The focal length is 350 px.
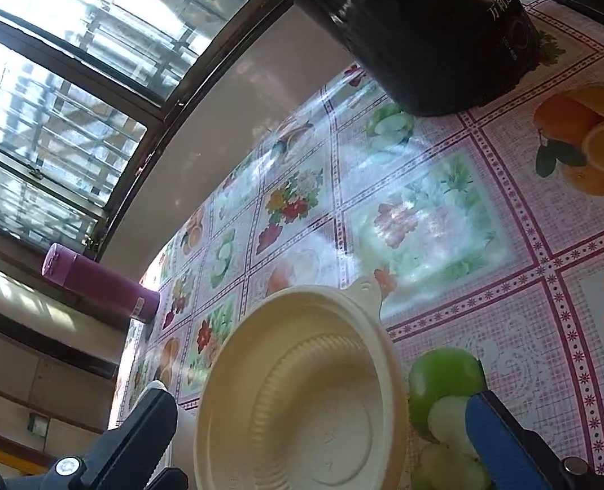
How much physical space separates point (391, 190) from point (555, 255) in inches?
5.17

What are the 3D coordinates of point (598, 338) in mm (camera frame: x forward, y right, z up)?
(96, 117, -32)

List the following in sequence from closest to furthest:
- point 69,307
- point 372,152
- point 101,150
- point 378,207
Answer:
point 378,207 < point 372,152 < point 101,150 < point 69,307

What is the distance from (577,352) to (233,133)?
1.20 meters

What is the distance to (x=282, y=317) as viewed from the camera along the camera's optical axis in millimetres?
194

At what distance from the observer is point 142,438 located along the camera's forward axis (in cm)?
7.6

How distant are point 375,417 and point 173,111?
51.01 inches

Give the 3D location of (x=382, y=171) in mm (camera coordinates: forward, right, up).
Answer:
(260, 61, 58)

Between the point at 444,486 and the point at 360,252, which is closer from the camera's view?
the point at 444,486

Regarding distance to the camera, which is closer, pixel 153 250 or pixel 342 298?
pixel 342 298

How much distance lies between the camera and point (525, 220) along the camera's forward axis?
0.15m

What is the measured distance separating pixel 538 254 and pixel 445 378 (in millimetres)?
74

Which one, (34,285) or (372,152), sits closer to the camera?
(372,152)

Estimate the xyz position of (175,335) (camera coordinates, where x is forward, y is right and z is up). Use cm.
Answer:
(43.3, -17.2, -11.8)

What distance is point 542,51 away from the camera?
18.5 cm

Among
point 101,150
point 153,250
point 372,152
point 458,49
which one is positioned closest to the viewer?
point 458,49

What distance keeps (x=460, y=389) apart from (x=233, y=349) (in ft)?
0.44

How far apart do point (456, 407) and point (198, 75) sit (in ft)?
4.22

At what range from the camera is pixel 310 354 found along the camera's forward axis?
200mm

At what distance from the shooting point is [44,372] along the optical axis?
5.268ft

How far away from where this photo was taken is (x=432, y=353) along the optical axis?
0.509ft

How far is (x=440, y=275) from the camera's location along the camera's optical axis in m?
0.17

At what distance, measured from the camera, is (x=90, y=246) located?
1652mm
